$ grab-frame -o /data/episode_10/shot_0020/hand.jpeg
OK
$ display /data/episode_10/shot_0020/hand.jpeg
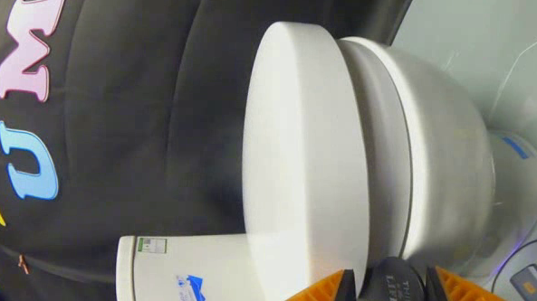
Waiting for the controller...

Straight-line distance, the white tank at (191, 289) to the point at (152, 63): 61cm.
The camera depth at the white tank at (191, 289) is 45cm.
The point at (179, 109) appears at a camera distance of 82cm.
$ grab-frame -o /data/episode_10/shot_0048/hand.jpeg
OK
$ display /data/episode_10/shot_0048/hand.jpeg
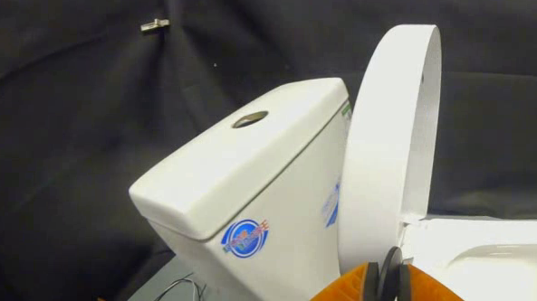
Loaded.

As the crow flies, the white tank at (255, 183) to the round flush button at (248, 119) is 13cm.
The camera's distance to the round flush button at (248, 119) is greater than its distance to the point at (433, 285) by 28cm.
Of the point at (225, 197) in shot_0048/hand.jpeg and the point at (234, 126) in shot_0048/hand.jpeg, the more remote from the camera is the point at (234, 126) in shot_0048/hand.jpeg.
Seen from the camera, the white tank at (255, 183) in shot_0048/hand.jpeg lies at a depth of 28cm.
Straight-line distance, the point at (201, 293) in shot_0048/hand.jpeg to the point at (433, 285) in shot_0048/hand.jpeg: 108cm.
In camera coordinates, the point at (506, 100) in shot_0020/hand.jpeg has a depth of 38cm.
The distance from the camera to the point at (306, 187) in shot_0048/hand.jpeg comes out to 35cm.
